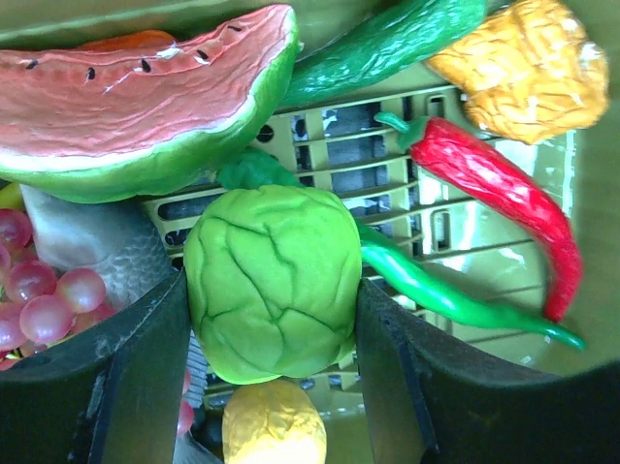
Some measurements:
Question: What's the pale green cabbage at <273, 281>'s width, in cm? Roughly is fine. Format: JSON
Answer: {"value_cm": 5}

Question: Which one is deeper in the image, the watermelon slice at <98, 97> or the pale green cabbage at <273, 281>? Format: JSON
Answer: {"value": "watermelon slice"}

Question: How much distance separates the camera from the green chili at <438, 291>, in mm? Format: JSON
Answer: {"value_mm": 224}

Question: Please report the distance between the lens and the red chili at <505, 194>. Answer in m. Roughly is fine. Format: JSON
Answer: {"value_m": 0.20}

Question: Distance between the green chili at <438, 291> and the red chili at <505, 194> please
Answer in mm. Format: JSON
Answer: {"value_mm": 60}

